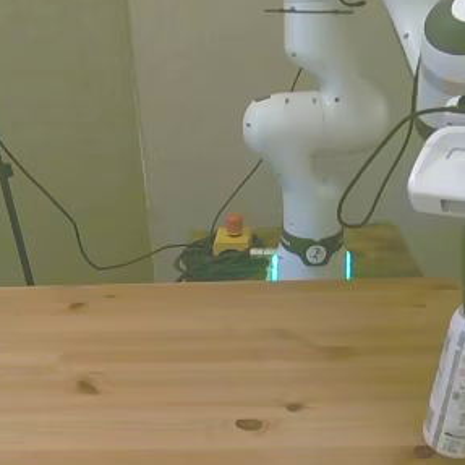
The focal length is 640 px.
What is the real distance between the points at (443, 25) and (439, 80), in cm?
5.1
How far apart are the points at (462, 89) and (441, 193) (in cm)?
12.5
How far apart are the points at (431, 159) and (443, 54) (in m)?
0.102
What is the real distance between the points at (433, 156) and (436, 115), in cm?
10.4
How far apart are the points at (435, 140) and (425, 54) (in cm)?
9.5
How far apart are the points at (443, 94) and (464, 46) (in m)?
0.061
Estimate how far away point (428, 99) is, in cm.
66.8
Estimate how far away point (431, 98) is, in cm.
66.0
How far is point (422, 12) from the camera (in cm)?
74.5
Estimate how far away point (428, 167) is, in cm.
59.8
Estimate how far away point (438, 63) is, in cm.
61.4
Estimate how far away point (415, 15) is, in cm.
74.7
